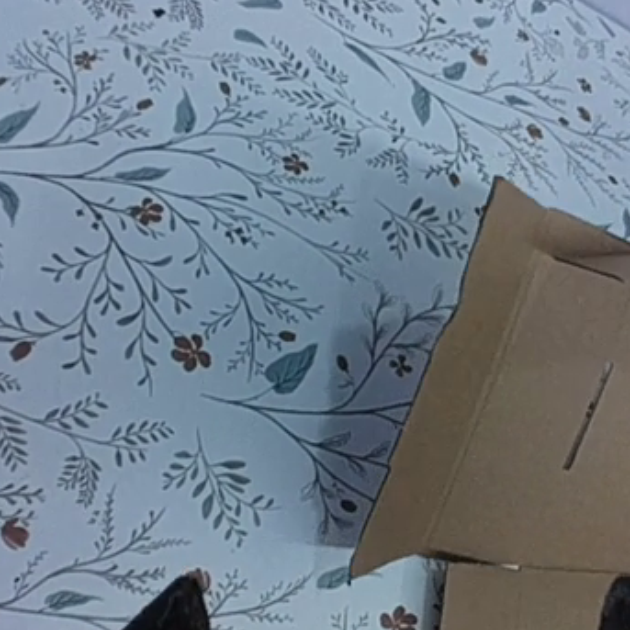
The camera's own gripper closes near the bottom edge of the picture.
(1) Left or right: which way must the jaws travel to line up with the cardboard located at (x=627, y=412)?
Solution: right
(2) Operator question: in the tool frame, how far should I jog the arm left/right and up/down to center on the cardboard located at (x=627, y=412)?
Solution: right: 11.4cm, down: 9.7cm
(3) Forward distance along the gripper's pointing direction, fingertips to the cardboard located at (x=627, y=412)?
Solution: 18.9cm
